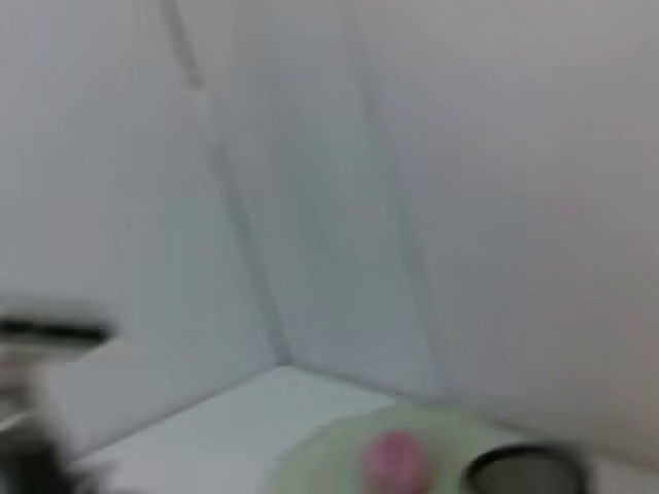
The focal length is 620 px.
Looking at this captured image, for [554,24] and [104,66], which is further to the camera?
[104,66]

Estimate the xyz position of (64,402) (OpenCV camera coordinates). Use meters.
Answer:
(-0.401, 0.228, 0.928)

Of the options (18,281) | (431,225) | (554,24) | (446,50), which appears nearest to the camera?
(554,24)

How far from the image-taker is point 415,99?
0.600 m

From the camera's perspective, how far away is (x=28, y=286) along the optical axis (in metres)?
0.898

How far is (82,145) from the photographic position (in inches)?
36.20

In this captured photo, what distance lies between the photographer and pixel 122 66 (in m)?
0.938

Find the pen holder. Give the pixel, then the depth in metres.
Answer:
(525, 468), 0.437 metres

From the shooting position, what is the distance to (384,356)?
2.638 ft

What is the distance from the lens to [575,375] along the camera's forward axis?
1.862 feet

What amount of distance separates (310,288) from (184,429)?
27.3 centimetres

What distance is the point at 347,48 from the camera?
65.0 cm

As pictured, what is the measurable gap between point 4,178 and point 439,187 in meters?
0.618

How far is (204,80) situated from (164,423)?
0.515 m

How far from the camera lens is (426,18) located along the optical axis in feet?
1.816

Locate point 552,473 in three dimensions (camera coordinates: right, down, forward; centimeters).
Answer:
(14.4, 15.0, 41.9)

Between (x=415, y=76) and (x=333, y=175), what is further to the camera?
(x=333, y=175)

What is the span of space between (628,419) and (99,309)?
733 mm
